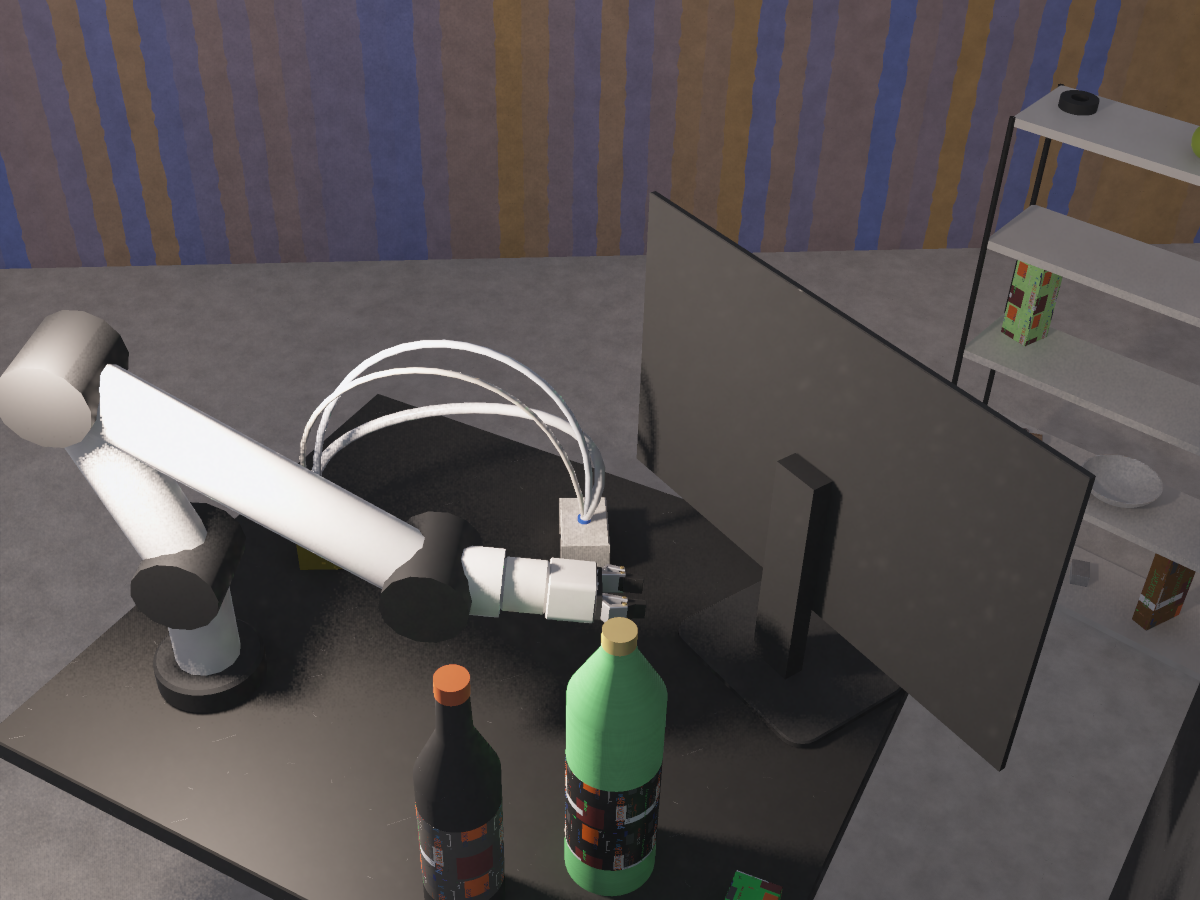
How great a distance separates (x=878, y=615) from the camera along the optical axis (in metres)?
1.38

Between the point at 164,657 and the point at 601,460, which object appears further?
the point at 601,460

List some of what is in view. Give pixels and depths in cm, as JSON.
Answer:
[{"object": "bottle", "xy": [613, 764], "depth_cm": 118.7}]

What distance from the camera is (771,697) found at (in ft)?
4.90

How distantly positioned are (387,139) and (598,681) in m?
2.83

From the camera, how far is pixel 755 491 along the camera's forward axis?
1.48 meters

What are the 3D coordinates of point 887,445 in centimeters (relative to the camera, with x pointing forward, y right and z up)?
(127.6, 26.6, 0.4)

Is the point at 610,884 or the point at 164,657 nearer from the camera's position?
the point at 610,884

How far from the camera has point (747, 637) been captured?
5.134 ft

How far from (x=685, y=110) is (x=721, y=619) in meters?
2.44

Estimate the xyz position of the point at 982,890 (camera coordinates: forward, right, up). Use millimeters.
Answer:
(2336, 649, -748)

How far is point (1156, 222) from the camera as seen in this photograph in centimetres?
409.3

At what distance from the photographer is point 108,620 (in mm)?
2793

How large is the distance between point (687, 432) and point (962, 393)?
17.21 inches

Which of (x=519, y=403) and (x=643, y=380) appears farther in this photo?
(x=643, y=380)

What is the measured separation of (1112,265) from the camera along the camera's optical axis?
99.20 inches

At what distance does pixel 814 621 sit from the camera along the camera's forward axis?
1588 mm

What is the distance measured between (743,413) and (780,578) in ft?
0.59
